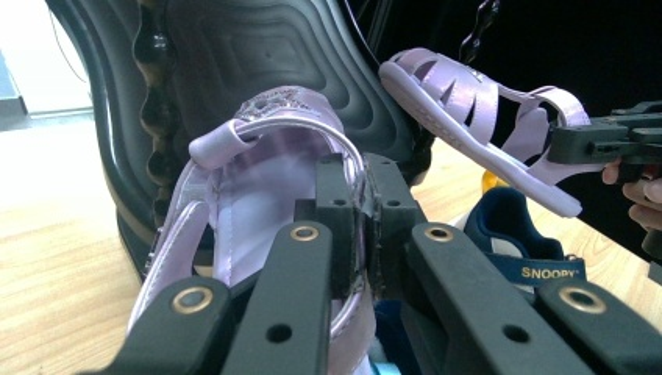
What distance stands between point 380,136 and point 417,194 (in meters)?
0.166

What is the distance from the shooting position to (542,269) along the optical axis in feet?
0.843

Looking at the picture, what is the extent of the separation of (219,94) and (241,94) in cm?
1.8

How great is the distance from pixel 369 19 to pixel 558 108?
57.93 inches

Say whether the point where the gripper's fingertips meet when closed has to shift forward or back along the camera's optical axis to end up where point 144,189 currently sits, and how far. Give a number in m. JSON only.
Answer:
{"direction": "forward", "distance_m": 0.079}

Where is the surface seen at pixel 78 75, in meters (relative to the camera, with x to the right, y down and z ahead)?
(-1.181, -0.524, 1.573)

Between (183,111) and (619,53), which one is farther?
(619,53)

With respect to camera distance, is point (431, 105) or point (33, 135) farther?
point (33, 135)

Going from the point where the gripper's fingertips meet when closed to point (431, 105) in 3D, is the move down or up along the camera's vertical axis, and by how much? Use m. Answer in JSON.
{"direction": "up", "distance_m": 0.052}

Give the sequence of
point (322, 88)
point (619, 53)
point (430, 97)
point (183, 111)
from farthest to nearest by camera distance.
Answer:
point (619, 53) > point (322, 88) > point (183, 111) > point (430, 97)

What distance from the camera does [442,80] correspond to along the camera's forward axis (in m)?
0.205

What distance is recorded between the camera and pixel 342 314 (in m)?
0.089

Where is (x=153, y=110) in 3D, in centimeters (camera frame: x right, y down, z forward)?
(-7.5, -3.3, 14.2)

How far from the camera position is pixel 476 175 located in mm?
543

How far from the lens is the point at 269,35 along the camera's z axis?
12.05 inches

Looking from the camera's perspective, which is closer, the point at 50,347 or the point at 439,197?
the point at 50,347

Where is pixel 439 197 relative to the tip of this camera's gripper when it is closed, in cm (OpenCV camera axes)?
(14.1, 1.2, 35.8)

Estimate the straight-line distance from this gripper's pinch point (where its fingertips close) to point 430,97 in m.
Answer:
0.121

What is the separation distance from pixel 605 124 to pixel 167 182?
260 mm

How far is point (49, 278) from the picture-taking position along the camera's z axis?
25.7cm

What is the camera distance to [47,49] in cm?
150.3

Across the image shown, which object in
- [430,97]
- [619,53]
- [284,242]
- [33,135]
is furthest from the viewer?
[619,53]

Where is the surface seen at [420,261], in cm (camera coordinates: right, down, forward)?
(1.9, 1.6, 7.1)

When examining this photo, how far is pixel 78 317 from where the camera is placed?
241 mm

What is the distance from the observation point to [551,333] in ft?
0.165

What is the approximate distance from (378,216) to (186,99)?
0.210 metres
